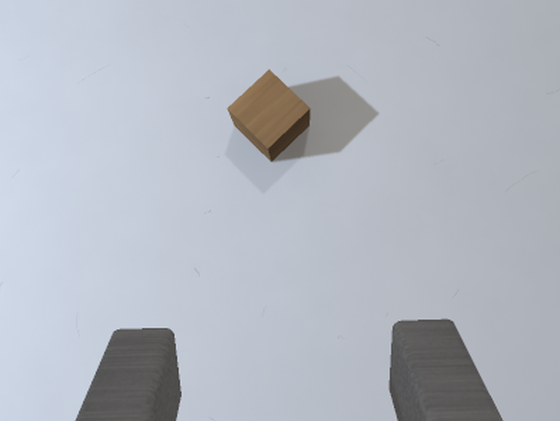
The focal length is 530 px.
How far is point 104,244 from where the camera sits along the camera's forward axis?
14.12 inches

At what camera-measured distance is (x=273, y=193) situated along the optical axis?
35.9cm

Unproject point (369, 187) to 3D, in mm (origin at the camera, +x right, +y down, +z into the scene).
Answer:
(60, -15, 357)

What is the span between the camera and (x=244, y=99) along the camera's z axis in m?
0.330

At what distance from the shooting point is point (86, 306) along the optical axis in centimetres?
35.4

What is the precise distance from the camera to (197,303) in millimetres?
351

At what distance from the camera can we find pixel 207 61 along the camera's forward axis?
1.227 feet

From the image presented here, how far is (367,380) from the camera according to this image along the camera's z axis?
34.0 centimetres

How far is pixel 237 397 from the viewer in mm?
342

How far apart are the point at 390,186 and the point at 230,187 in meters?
0.108

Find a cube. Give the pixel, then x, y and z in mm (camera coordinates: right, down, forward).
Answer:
(270, 114), at (-6, -60, 328)

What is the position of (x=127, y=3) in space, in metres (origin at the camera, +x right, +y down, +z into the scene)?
(-0.114, -0.154, 0.383)
